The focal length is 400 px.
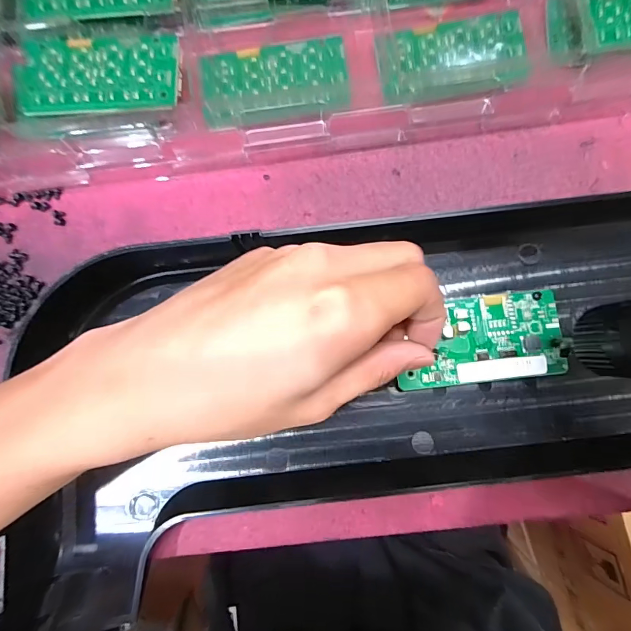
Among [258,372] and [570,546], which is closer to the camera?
[258,372]

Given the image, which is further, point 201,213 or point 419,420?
point 201,213

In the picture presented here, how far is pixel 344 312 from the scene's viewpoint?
0.127m

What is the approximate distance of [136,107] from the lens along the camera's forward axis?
24.3 centimetres

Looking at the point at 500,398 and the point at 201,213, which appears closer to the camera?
the point at 500,398

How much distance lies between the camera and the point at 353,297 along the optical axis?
13.0cm

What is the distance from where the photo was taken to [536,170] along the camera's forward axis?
9.96 inches

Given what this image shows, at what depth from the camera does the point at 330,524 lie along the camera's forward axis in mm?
222

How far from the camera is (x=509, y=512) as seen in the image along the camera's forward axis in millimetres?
222

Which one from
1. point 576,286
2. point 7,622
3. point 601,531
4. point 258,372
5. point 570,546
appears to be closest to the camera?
point 258,372

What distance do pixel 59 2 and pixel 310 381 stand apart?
11.81 inches

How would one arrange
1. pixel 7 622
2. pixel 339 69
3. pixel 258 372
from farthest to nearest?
pixel 339 69, pixel 7 622, pixel 258 372

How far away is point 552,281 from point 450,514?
146 mm

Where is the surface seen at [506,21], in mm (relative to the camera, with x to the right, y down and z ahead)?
(123, -189, 257)

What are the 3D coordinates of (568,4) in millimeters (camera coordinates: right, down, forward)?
(159, -195, 251)

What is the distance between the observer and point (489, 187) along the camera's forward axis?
9.98 inches

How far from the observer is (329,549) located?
0.359 metres

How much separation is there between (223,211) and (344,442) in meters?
0.159

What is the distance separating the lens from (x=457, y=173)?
25.6 centimetres

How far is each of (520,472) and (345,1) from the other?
30.8 centimetres

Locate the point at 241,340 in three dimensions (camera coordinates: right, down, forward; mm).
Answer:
(-24, 8, 133)

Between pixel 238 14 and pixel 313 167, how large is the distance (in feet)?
0.362

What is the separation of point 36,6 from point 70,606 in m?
0.351
